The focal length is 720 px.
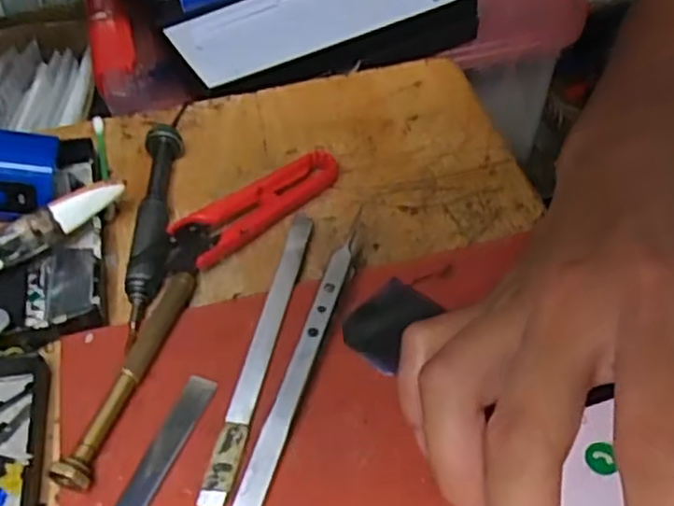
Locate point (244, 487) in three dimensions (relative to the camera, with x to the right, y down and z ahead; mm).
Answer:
(-31, 77, 237)

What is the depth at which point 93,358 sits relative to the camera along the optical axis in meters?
0.28

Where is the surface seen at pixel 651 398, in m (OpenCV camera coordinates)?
(0.082, 0.038, 0.187)

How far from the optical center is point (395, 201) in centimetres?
32.7

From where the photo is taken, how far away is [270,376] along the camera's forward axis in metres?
0.26

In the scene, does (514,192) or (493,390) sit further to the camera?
(514,192)

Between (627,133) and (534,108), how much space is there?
285 millimetres

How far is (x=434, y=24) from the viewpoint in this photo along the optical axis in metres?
0.42

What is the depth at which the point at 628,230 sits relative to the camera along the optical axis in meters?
0.22

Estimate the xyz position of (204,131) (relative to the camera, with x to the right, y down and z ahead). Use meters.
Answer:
(-0.066, -0.061, 0.361)

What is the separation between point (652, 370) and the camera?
0.19 meters

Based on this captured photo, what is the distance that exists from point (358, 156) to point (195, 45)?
0.15m

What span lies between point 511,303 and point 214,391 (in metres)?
0.11

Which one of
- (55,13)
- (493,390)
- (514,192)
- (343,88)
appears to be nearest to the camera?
(493,390)

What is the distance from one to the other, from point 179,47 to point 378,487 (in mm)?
295

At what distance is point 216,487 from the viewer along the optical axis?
23.7cm

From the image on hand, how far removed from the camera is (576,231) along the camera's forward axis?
0.773 ft

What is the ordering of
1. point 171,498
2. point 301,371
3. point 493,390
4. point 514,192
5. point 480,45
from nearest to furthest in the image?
point 493,390
point 171,498
point 301,371
point 514,192
point 480,45

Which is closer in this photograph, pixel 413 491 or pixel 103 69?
pixel 413 491

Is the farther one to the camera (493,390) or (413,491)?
(413,491)

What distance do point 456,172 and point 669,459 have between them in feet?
0.60

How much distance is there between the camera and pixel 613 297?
202 millimetres

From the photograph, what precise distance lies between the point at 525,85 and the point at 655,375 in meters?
0.36
